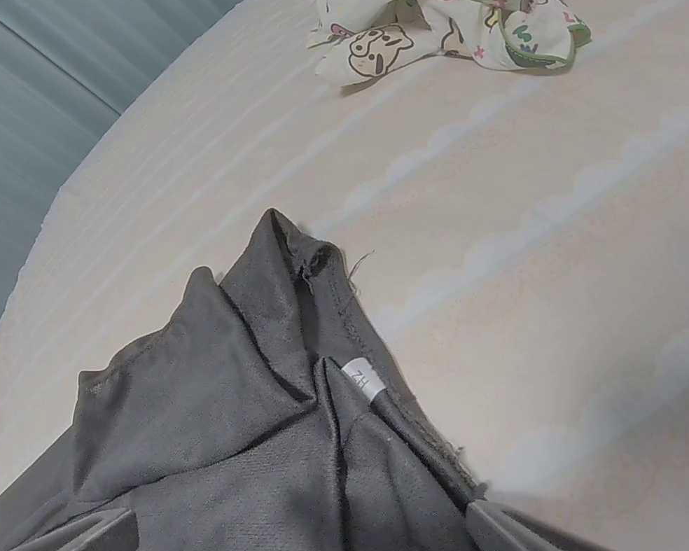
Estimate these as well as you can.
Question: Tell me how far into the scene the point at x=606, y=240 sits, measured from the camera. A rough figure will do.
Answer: 12 centimeters

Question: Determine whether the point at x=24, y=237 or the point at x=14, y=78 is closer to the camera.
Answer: the point at x=14, y=78

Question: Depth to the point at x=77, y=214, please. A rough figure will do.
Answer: 64 centimeters

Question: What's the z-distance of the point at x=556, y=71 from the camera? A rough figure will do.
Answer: 18 centimeters

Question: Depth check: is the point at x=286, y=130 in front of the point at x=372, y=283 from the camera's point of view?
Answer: no

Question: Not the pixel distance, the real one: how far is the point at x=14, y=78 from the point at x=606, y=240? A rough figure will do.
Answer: 184 centimeters

